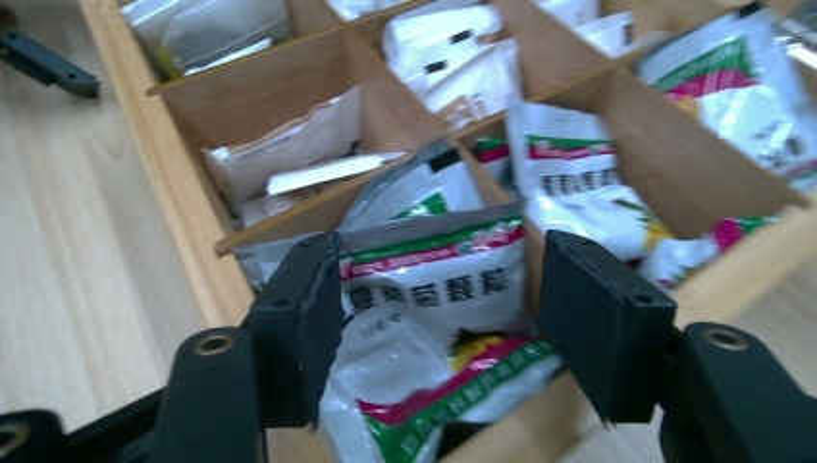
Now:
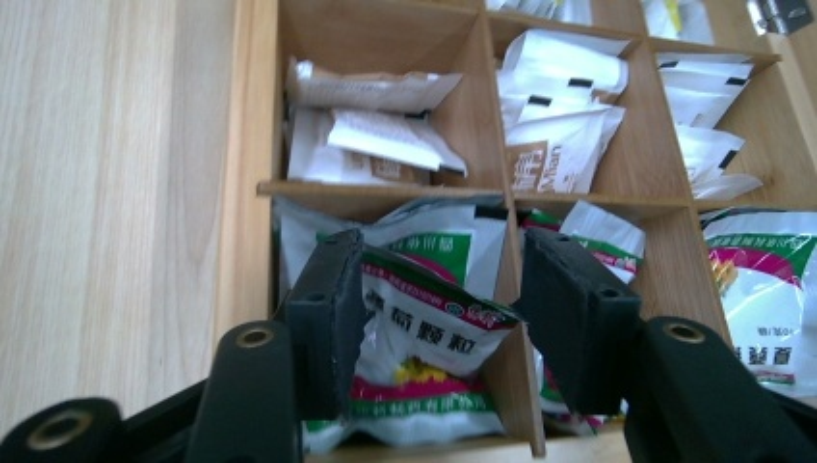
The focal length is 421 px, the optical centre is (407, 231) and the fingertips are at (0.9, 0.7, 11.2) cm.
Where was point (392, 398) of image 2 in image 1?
[461, 384]
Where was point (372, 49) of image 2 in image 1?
[273, 109]
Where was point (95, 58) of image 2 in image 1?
[42, 266]
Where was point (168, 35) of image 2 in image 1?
[101, 214]
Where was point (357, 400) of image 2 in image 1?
[427, 407]
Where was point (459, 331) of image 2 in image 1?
[482, 266]
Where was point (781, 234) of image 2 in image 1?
[708, 50]
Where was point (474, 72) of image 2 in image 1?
[369, 77]
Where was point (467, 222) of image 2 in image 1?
[429, 182]
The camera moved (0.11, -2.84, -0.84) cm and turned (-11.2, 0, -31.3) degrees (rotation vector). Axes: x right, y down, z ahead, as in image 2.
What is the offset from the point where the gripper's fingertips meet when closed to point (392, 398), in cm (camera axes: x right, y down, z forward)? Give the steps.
Same point in image 1: (461, 384)
Lens distortion: small
Without the rotation = (461, 384) rotated by (11.2, 0, 31.3) degrees = (397, 305)
Disparity in y = 305 − 398 = -93 px
Pixels from centre = 305 − 231 = 74 px
Depth = (focal length × move down − pixels from centre × move ahead) / disparity = (421 × (-2.84) − 74 × (-0.84)) / (-93) = (-1195.64 − (-62.16)) / (-93) = -1133.48 / (-93) = 12.2 cm
Right of the camera = (x − centre x) × depth / focal length = (392 − 407) × 12.2 / 421 = -0.4 cm
Down from the camera = (y − centre y) × depth / focal length = (398 − 231) × 12.2 / 421 = 4.8 cm
From the fingertips = (right, down, depth) − fingertips = (-0.4, 4.8, 12.2) − (0.9, 0.7, 11.2) = (-1.3, 4.1, 1.0) cm
Between the fingers? no
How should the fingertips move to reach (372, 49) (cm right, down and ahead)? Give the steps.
Same point in image 1: (273, 109)
Lens distortion: small
Without the rotation = (273, 109) rotated by (11.2, 0, 31.3) degrees = (374, -42)
Disparity in y = -42 − 49 = -91 px
Pixels from centre = -42 − 231 = -273 px
Depth = (focal length × move down − pixels from centre × move ahead) / disparity = (421 × (-2.84) − (-273) × (-0.84)) / (-91) = (-1195.64 − 229.32) / (-91) = -1424.96 / (-91) = 15.7 cm
Right of the camera = (x − centre x) × depth / focal length = (372 − 407) × 15.7 / 421 = -1.3 cm
Down from the camera = (y − centre y) × depth / focal length = (49 − 231) × 15.7 / 421 = -6.8 cm
From the fingertips = (right, down, depth) − fingertips = (-1.3, -6.8, 15.7) − (0.9, 0.7, 11.2) = (-2.2, -7.5, 4.5) cm
Between the fingers? no
